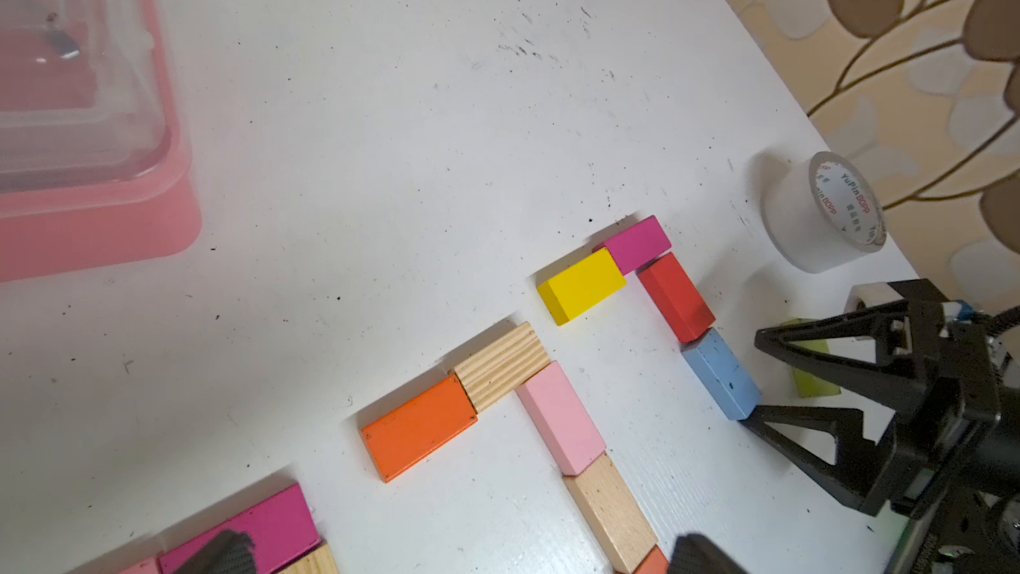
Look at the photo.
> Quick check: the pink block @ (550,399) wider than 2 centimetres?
yes
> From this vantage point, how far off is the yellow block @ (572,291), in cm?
29.5 centimetres
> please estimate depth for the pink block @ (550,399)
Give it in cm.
26.5 centimetres
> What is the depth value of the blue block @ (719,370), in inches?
12.6 inches
